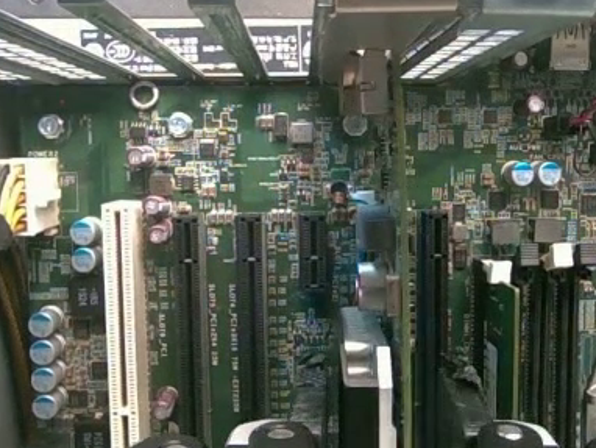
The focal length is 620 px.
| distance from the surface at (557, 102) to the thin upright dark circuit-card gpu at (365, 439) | 13.6 centimeters |
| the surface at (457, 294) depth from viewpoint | 21.2 centimeters |
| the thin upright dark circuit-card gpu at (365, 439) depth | 13.2 centimeters |
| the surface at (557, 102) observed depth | 20.4 centimeters |
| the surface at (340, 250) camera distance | 21.1 centimeters |
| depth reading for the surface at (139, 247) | 20.5 centimeters |
